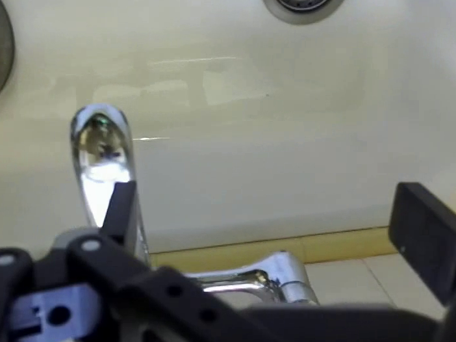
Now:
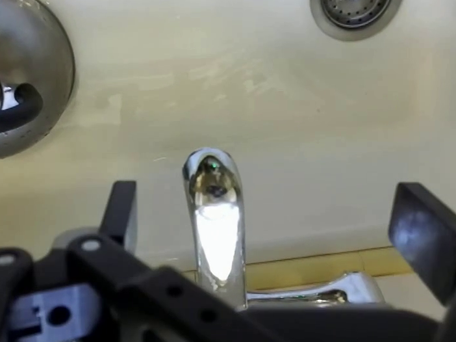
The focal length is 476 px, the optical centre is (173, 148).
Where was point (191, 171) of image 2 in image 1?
[77, 128]
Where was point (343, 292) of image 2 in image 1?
[264, 272]
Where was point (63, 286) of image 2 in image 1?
on the gripper
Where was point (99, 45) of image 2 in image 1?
[40, 21]
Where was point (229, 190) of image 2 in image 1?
[117, 149]
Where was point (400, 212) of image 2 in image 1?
on the gripper
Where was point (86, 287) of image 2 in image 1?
on the gripper
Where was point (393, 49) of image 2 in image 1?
[343, 35]
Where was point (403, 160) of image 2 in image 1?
[350, 148]
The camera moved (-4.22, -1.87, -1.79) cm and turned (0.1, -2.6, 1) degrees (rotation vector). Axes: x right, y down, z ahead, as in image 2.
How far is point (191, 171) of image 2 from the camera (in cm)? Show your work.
Match in image 1: (77, 128)
Lens distortion: small
With the camera's turn undone = (77, 128) rotated by (-0.1, 2.6, -1) degrees = (99, 130)
Disparity in x = 99 − 191 = -92 px
Pixels from centre = 99 − 173 = -74 px
Depth = (focal length × move right − pixels from centre × move ahead) / disparity = (476 × (-4.22) − (-74) × (-1.79)) / (-92) = (-2008.72 − 132.46) / (-92) = -2141.18 / (-92) = 23.3 cm
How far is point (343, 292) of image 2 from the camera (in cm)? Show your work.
Match in image 1: (264, 272)
Lens distortion: small
With the camera's turn undone = (264, 272) rotated by (-0.1, 2.6, -1) degrees = (289, 272)
Disparity in x = 289 − 343 = -54 px
Pixels from centre = 289 − 173 = 116 px
Depth = (focal length × move right − pixels from centre × move ahead) / disparity = (476 × (-4.22) − 116 × (-1.79)) / (-54) = (-2008.72 − (-207.64)) / (-54) = -1801.08 / (-54) = 33.4 cm
